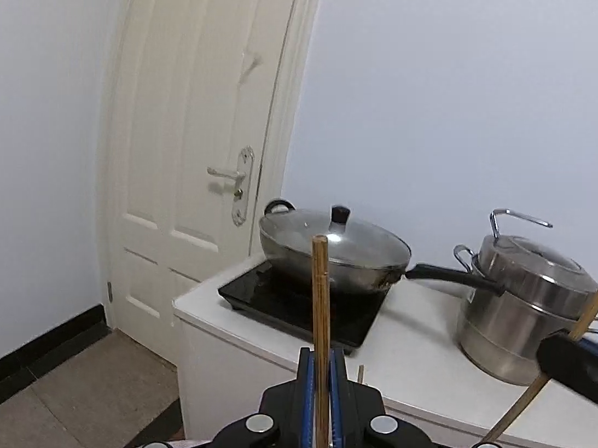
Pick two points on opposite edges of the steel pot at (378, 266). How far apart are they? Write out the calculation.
Real span ~ 29.2 cm
Opposite edges: (259, 227), (406, 267)
Span in the image = sqrt((406 - 259)**2 + (267 - 227)**2) = 152 px
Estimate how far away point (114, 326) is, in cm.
157.8
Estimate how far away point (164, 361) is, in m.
1.477
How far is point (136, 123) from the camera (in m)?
1.110
